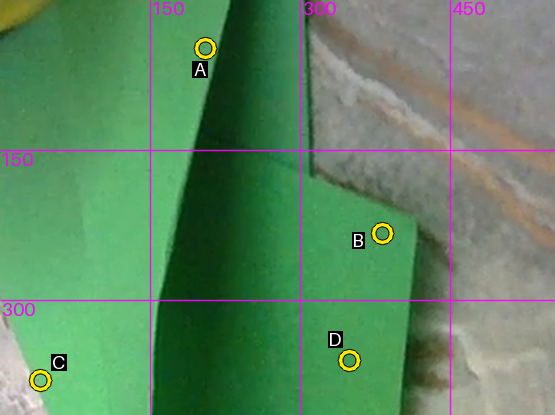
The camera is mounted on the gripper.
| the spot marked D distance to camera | 8.1cm. |
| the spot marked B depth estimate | 7.7cm. |
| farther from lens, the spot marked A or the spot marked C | The spot marked C. |
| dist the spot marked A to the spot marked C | 7.3cm. |
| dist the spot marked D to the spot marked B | 1.4cm. |
